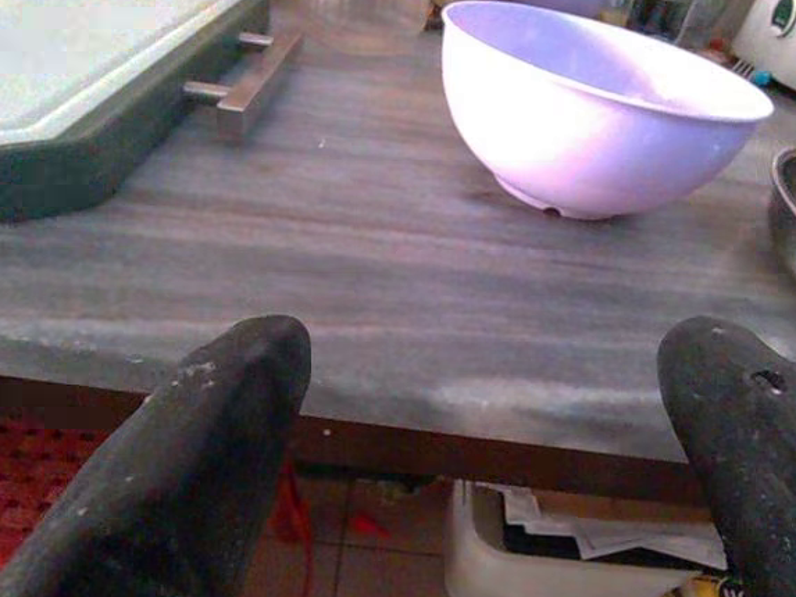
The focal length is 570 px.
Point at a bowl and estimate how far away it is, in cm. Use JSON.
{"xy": [593, 120], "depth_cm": 19.0}
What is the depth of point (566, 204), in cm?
23.2
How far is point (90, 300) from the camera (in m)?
0.153
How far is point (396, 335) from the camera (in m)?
0.165
